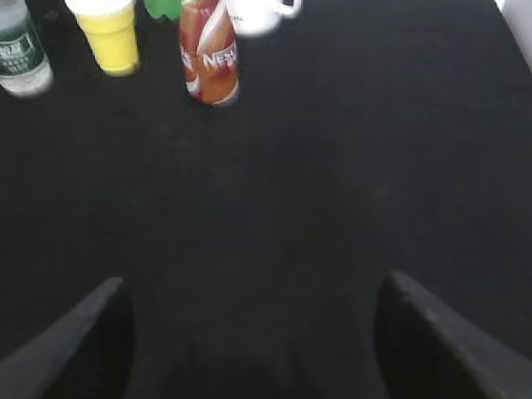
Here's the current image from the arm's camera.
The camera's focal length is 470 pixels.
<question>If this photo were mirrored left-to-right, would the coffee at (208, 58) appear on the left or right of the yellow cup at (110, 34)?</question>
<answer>left</answer>
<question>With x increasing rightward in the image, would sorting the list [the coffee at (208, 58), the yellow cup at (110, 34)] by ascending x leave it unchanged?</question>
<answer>no</answer>
